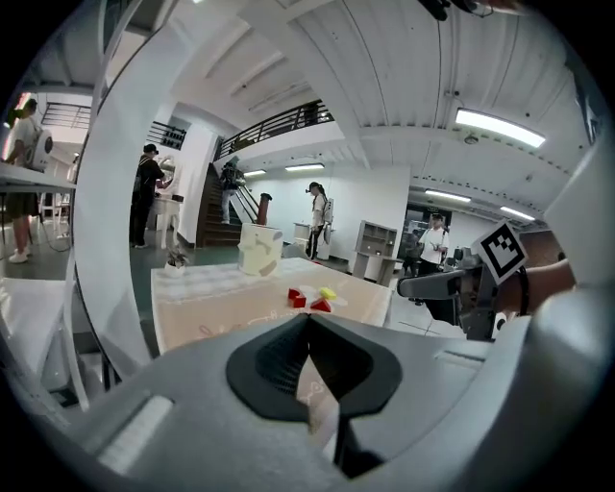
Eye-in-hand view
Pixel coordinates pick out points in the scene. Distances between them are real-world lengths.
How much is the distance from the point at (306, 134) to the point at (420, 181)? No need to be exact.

~3.2 metres

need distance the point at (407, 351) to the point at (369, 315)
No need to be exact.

~0.4 metres

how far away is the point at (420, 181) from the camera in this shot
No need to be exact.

~3.1 metres

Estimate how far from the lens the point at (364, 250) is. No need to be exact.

~2.6 metres

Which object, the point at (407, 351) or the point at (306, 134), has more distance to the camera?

The point at (306, 134)

